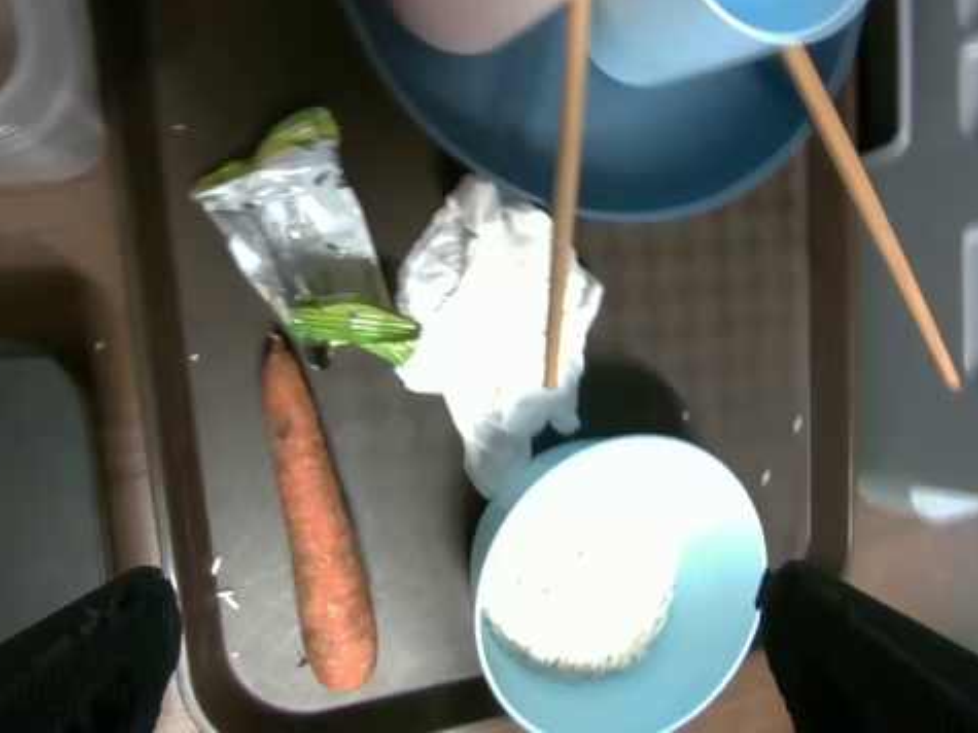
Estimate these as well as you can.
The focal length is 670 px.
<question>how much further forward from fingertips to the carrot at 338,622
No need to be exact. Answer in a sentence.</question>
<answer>For the fingertips to be even with the carrot at 338,622, the arm must advance 10 centimeters.</answer>
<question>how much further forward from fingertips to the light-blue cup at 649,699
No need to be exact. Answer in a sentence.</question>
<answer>For the fingertips to be even with the light-blue cup at 649,699, the arm must advance 11 centimeters.</answer>
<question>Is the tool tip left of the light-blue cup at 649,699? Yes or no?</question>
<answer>yes</answer>
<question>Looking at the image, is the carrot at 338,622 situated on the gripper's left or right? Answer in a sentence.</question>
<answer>In this image, the carrot at 338,622 sits on the gripper's left.</answer>
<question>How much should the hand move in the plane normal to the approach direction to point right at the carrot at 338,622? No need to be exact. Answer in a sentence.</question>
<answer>It's 4 centimeters to the left and 12 centimeters down in the gripper's frame.</answer>
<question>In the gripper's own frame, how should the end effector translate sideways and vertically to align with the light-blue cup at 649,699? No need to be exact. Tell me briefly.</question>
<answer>Move 8 centimeters to the right and 17 centimeters down.</answer>
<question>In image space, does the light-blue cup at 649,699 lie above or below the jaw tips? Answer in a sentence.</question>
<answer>In the image, the light-blue cup at 649,699 is below the jaw tips.</answer>
